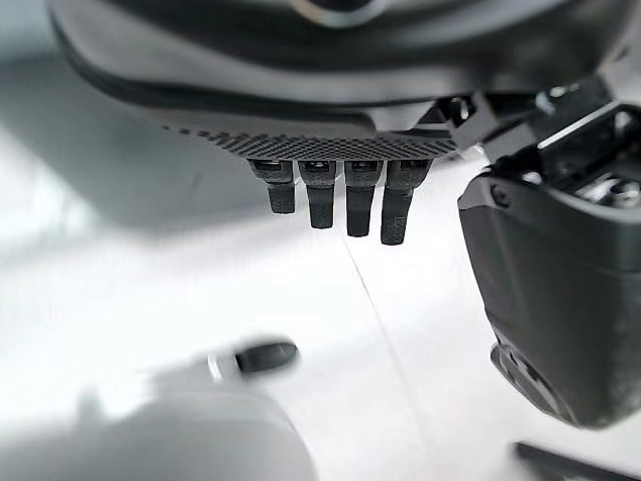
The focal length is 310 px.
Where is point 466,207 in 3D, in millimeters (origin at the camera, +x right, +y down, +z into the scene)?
(36, -8, 74)

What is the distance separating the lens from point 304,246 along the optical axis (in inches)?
24.92

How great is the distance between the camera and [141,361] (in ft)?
1.659

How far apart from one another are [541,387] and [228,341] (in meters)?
0.536

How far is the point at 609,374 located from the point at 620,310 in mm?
14

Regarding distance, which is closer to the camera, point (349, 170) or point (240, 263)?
point (349, 170)

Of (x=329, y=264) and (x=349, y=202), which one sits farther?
(x=329, y=264)

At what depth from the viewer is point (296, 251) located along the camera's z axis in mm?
626

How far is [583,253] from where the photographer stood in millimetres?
51

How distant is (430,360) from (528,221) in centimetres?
61.6

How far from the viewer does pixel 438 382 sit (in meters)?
0.582

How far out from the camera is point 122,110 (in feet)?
0.909

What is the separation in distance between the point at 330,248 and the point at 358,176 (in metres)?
0.508

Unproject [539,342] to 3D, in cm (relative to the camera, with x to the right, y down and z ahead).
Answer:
(5.0, 2.3, 6.7)

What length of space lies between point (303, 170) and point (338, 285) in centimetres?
49.6

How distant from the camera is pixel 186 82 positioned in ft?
0.170

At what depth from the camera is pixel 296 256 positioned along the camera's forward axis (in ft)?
2.038

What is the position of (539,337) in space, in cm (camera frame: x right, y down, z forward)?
(5.0, 2.2, 6.6)

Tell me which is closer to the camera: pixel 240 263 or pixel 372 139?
pixel 372 139

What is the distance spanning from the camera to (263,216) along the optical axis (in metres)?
0.561

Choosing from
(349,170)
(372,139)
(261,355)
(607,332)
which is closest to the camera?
(607,332)

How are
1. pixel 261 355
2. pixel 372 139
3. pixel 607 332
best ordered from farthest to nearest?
1. pixel 261 355
2. pixel 372 139
3. pixel 607 332
